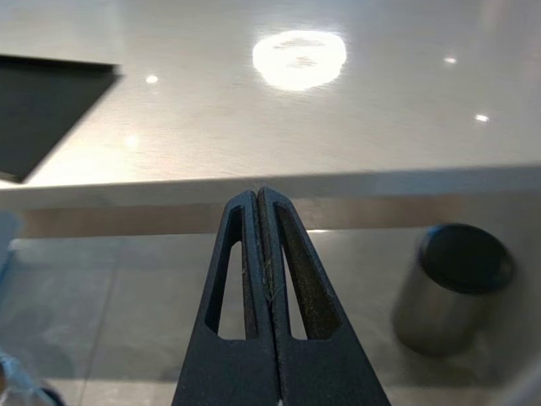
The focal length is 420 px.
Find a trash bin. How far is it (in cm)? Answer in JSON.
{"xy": [463, 268], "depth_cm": 92.1}
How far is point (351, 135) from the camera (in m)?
0.473
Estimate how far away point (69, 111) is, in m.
0.563
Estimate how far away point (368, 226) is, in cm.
137.1
